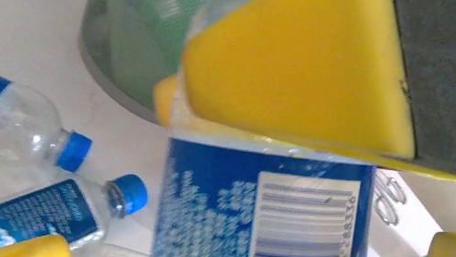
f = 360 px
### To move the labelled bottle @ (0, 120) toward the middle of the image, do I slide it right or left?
right

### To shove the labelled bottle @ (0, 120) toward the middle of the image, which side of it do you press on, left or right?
left

